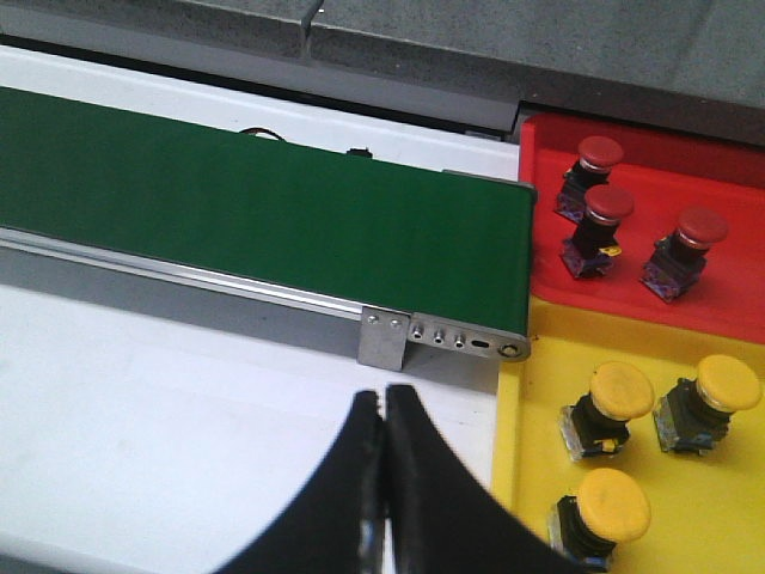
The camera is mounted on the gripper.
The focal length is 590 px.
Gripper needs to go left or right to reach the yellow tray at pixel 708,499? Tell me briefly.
Looks like right.

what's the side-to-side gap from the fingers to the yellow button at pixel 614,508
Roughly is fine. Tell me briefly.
Maybe 12 cm to the right.

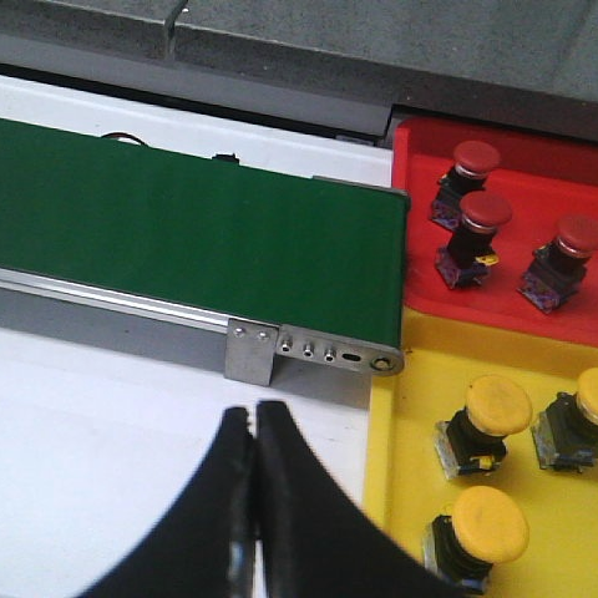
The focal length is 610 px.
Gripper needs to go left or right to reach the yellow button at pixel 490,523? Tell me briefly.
Looks like right.

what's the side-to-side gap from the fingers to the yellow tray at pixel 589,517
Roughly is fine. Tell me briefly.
Maybe 21 cm to the right.

